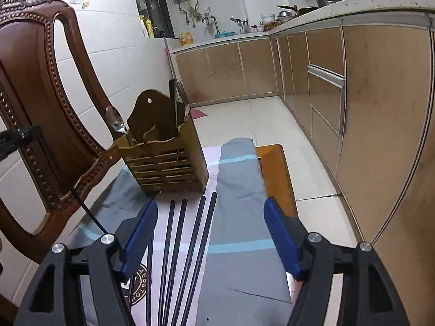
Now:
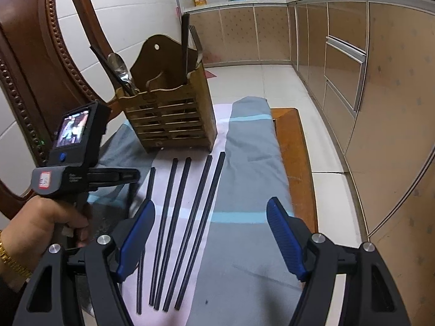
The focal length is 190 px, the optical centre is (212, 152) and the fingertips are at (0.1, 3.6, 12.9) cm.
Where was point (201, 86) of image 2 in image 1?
[190, 136]
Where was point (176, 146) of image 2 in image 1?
[172, 190]
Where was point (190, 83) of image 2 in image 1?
[181, 135]
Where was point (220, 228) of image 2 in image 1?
[216, 258]
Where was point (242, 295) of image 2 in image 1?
[240, 312]
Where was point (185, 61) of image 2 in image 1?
[175, 115]
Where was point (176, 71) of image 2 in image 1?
[167, 124]
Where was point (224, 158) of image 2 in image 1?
[216, 197]
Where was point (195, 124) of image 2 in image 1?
[187, 169]
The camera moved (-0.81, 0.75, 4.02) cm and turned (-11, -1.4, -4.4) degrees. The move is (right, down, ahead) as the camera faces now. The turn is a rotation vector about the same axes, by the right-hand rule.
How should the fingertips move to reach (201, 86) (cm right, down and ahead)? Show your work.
Match in image 1: (190, 136)
Lens distortion: too large to triangulate
Depth by eye ≈ 26.8 cm
Right of the camera ≈ -1.7 cm
Down from the camera ≈ -9.7 cm
From the fingertips = (right, down, depth) − fingertips = (-1.7, -9.7, 26.8) − (0.1, 3.6, 12.9) = (-1.8, -13.3, 13.9) cm
Between the fingers? no
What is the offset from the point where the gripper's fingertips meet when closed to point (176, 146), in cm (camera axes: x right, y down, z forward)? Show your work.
Match in image 1: (172, 190)
Lens distortion: small
Without the rotation = (172, 190) rotated by (11, 1.4, 4.4) degrees = (176, 150)
Parallax in y = 150 − 146 = 4 px, too small to triangulate
Depth by eye ≈ 33.6 cm
Right of the camera = (x − centre x) × depth ÷ focal length = (176 − 212) × 33.6 ÷ 190 = -6.4 cm
Down from the camera = (y − centre y) × depth ÷ focal length = (146 − 152) × 33.6 ÷ 190 = -1.1 cm
From the fingertips = (right, down, depth) − fingertips = (-6.4, -1.1, 33.6) − (0.1, 3.6, 12.9) = (-6.5, -4.7, 20.7) cm
Between the fingers? no
